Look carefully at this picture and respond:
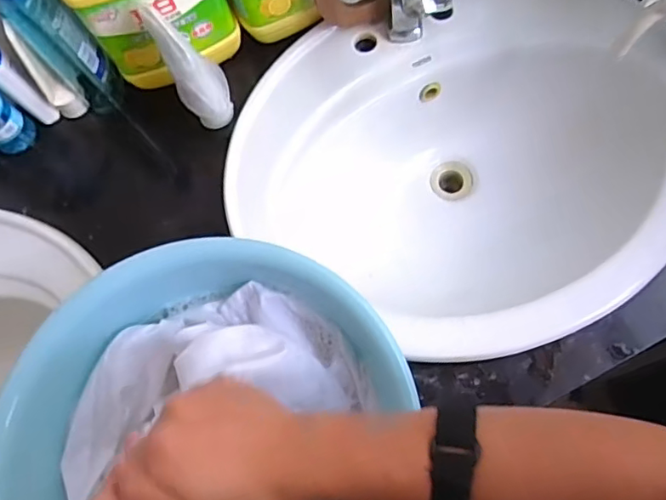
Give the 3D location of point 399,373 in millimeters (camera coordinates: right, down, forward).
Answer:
(54, 99, 440)

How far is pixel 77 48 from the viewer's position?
0.607m

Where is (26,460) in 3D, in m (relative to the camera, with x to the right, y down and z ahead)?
(-0.243, 0.170, 0.470)

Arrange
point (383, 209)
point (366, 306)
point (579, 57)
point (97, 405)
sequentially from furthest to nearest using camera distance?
point (383, 209), point (579, 57), point (97, 405), point (366, 306)

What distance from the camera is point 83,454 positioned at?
1.675 ft

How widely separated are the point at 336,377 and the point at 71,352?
23.0 centimetres

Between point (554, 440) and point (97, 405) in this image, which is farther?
point (97, 405)

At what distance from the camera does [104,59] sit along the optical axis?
65.0 cm

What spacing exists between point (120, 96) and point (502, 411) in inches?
23.18

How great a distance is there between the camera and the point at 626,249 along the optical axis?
611 millimetres

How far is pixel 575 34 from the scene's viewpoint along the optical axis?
63.3cm

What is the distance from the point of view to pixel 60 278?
0.629m

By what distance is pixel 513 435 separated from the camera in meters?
0.303

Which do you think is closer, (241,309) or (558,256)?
(241,309)

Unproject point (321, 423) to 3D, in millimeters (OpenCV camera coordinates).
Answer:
(-5, 105, 340)

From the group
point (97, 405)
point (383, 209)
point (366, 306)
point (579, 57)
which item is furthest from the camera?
point (383, 209)

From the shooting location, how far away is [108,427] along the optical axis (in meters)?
0.514

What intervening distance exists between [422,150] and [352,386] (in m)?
0.372

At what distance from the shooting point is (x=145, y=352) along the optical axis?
1.707 feet

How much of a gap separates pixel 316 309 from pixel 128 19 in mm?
351

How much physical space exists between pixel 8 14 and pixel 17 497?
0.435 m

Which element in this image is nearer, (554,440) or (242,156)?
(554,440)

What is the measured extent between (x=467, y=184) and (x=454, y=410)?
0.340m
